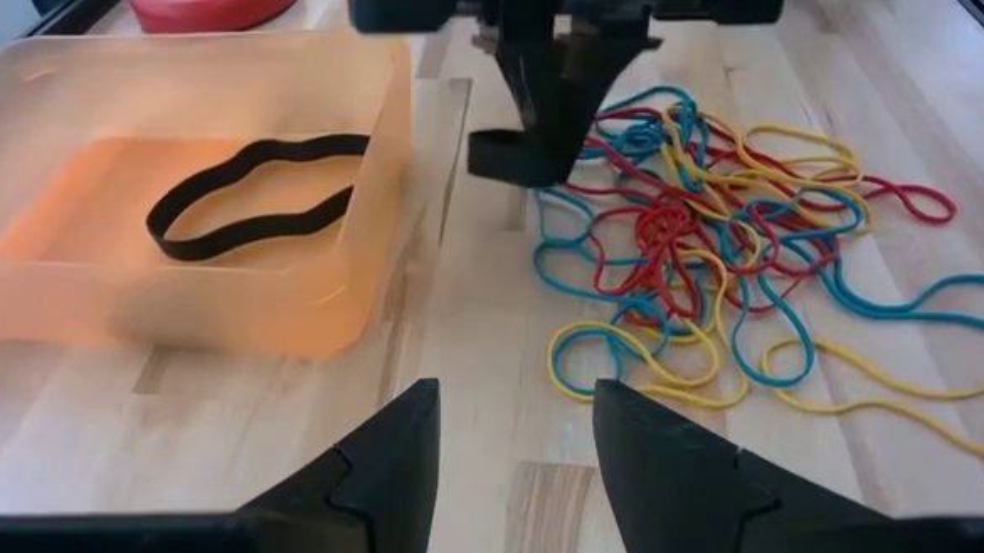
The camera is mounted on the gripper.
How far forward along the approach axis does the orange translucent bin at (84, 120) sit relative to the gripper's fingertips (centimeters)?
approximately 28 centimeters
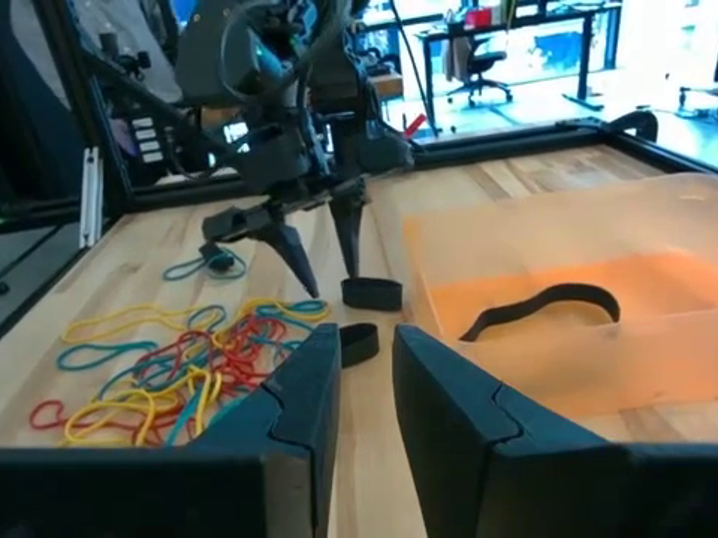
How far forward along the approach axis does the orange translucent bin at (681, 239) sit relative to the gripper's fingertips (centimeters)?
approximately 30 centimeters
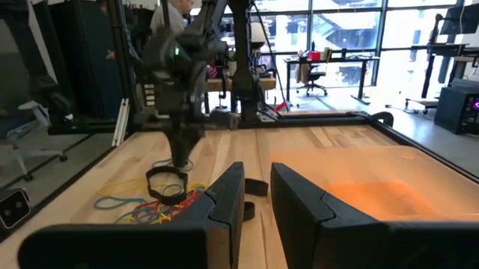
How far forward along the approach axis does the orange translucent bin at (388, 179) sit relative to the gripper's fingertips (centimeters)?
approximately 29 centimeters
